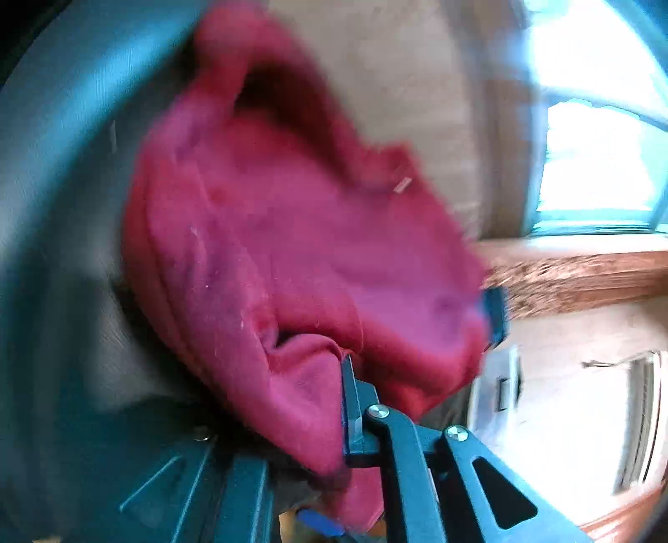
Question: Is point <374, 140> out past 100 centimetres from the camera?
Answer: No.

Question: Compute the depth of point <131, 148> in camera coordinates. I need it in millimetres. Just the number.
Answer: 104

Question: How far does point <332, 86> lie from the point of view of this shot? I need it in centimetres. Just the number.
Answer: 44.4

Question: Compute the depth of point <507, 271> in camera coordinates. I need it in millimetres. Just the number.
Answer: 748

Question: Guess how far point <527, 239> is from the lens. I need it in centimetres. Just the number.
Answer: 71.4

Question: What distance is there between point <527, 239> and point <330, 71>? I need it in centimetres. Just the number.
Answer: 82.8

